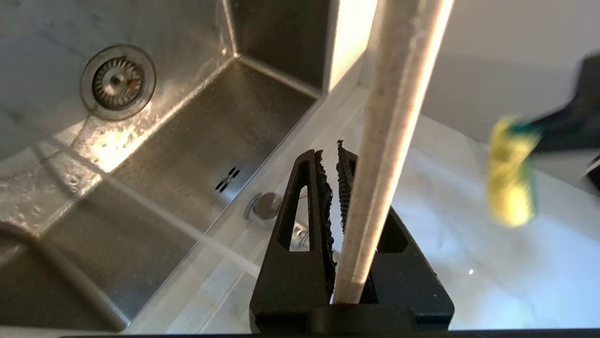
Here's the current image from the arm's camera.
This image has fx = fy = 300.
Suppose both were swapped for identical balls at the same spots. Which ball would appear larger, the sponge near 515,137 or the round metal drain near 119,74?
the sponge

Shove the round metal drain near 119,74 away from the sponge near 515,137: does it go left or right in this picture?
left

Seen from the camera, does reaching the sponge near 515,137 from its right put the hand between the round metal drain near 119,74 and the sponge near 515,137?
no

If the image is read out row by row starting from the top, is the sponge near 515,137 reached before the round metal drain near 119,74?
no

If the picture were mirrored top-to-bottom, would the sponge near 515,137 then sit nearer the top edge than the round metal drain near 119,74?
yes

